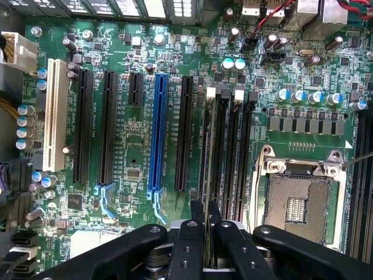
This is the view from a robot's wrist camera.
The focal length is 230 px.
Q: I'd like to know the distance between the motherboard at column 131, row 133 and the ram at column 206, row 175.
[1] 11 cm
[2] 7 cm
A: [2]
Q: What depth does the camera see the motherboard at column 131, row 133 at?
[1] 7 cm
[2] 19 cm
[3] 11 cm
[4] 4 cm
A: [2]
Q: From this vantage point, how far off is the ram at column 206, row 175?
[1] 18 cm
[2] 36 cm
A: [1]
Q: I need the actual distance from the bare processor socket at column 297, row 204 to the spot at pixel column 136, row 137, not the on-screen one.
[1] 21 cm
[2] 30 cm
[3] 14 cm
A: [3]
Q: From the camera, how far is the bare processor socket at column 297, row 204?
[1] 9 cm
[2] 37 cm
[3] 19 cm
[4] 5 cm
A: [3]
